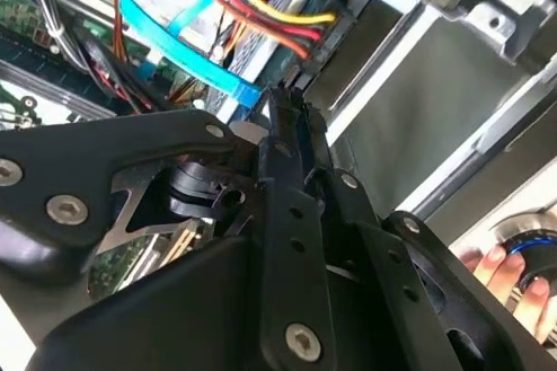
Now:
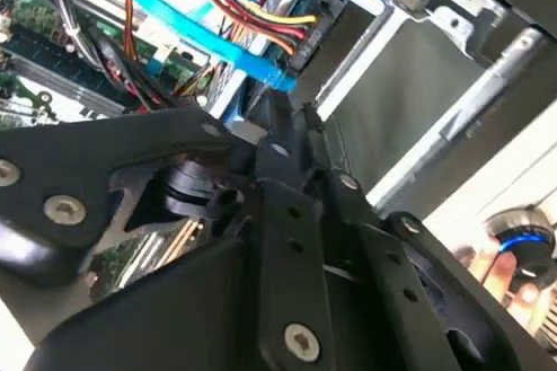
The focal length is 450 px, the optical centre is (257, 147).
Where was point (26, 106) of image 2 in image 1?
[8, 112]
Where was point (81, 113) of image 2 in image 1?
[68, 118]
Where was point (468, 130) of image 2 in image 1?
[506, 143]
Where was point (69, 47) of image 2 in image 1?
[53, 49]
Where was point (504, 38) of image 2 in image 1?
[552, 39]
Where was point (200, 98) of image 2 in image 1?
[196, 102]
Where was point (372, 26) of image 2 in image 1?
[396, 27]
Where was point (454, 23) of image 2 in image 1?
[494, 22]
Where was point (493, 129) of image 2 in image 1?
[535, 142]
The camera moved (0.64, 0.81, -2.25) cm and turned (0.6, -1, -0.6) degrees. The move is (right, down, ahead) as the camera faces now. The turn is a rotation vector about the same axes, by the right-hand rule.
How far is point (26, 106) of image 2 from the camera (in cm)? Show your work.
Same point in image 1: (8, 112)
Lens distortion: small
With the camera's turn undone = (8, 112) rotated by (-0.6, 1, 0.6) degrees = (19, 115)
Parallax in y = 115 − 106 = 9 px, too small to triangulate
Estimated depth ≈ 35.2 cm
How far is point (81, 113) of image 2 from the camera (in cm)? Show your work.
Same point in image 1: (68, 118)
Lens distortion: small
With the camera's turn undone = (68, 118) rotated by (-0.6, 1, 0.6) degrees = (78, 121)
Parallax in y = 121 − 113 = 8 px, too small to triangulate
Estimated depth ≈ 35.7 cm
